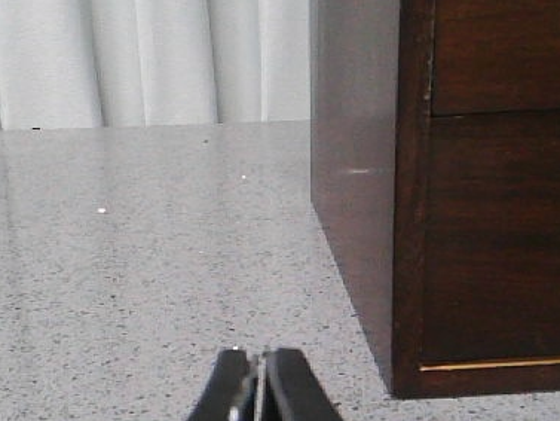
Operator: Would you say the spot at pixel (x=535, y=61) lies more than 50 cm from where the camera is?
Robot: no
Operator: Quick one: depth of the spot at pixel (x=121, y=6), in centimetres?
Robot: Close to 72.2 cm.
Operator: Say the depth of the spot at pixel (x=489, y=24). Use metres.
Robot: 0.254 m or so.
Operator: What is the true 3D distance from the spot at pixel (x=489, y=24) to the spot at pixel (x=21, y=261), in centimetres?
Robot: I'd say 31.3 cm.
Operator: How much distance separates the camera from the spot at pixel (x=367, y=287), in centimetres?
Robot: I'd estimate 33.5 cm.
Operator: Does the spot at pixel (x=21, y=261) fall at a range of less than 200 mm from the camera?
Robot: no
